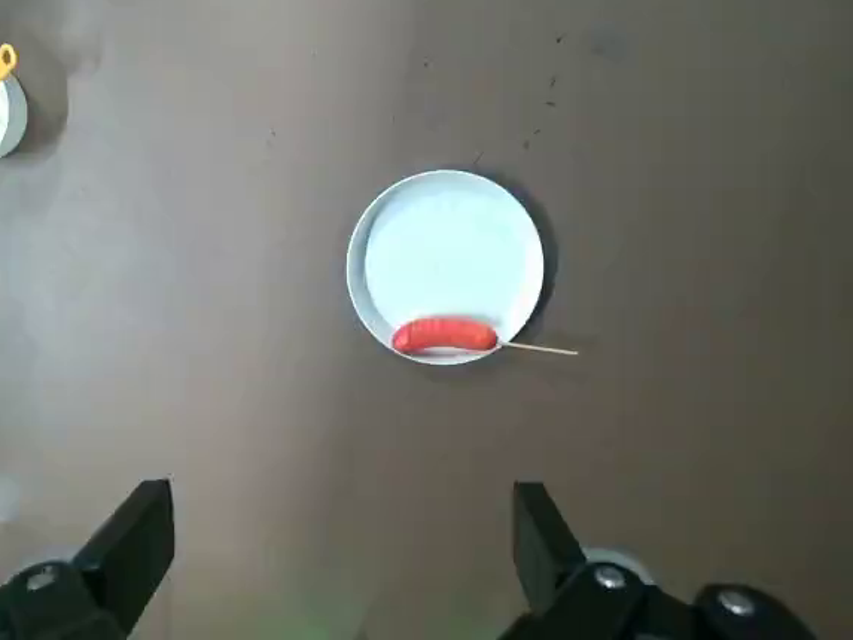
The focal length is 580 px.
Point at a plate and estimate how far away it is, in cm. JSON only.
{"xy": [444, 244], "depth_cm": 54.9}
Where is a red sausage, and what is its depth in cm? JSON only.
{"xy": [425, 334], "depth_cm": 54.0}
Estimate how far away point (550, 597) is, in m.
0.10
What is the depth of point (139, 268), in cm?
57.6
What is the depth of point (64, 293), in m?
0.58
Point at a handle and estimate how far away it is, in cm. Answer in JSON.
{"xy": [0, 66], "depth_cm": 49.5}
